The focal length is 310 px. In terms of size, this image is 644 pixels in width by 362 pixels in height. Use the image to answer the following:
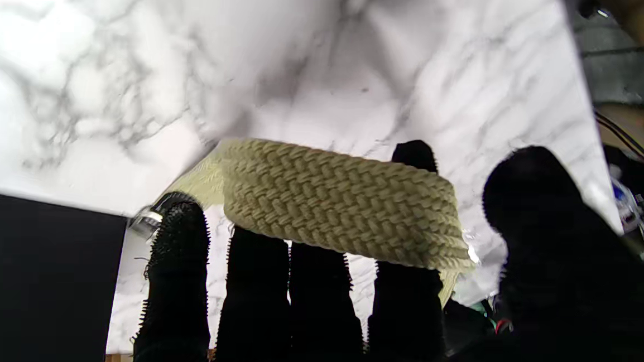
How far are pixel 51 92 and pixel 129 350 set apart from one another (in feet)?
1.64

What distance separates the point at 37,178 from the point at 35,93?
0.238 ft

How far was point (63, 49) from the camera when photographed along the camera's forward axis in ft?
0.50

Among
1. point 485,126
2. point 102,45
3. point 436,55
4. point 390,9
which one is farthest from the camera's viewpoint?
point 485,126

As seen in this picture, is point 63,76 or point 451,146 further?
point 451,146

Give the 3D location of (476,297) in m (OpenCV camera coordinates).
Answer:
(0.420, 0.315, 0.828)

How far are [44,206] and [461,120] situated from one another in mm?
335

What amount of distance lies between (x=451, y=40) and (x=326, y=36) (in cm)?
8.7

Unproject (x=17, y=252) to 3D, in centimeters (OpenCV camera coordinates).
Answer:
(-19.6, 4.6, 19.0)

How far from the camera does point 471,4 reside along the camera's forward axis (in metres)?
0.19

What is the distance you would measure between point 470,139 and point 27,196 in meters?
0.36

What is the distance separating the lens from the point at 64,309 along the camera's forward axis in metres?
0.19

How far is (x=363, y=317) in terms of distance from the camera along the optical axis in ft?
2.29

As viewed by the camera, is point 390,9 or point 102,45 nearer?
point 102,45

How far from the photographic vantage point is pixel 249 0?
157 mm

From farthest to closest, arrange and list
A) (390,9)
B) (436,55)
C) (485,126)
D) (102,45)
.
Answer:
(485,126)
(436,55)
(390,9)
(102,45)

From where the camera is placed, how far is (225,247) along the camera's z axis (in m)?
0.33

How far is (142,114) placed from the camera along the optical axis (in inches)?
7.43

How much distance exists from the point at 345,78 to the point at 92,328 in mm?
233

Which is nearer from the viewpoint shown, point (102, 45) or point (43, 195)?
point (102, 45)

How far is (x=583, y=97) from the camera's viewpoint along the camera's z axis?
0.28 meters

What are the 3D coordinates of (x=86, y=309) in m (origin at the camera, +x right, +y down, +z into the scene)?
(-0.155, 0.085, 0.196)

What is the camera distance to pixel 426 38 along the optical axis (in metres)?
0.20
